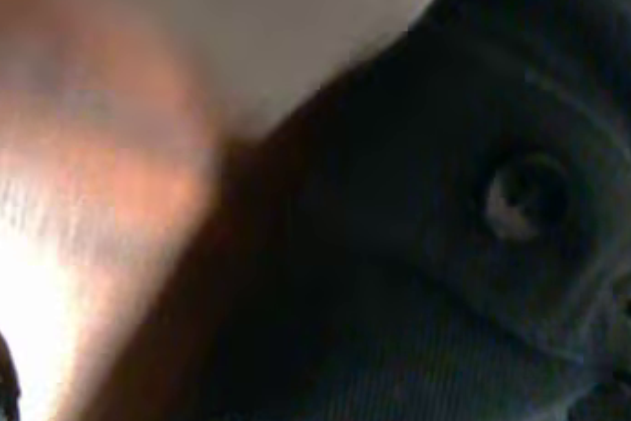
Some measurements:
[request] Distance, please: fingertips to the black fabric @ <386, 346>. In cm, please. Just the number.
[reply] 2.1
